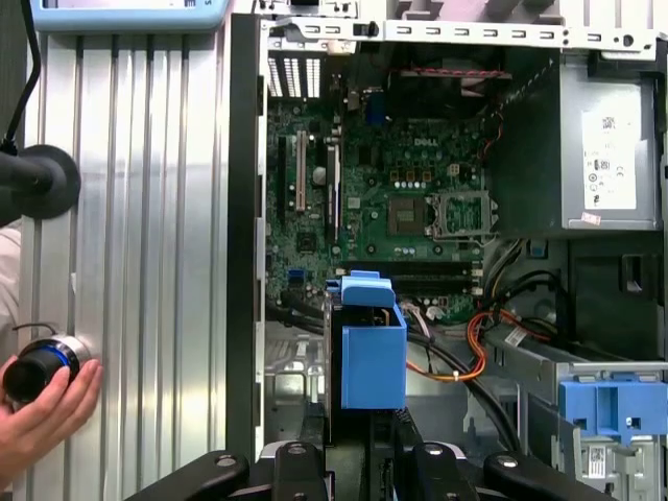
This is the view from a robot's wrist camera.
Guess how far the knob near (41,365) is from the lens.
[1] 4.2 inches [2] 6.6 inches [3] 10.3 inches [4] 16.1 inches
[4]
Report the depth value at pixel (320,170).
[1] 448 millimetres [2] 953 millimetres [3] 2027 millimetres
[1]
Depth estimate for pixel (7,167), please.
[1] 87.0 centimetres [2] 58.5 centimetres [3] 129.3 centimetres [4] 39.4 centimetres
[4]
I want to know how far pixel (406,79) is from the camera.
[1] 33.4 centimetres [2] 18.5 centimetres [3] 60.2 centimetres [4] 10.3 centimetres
[1]
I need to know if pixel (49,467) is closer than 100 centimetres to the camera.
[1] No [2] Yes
[2]
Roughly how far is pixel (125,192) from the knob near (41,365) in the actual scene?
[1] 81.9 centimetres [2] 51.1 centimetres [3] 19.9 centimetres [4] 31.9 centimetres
[3]
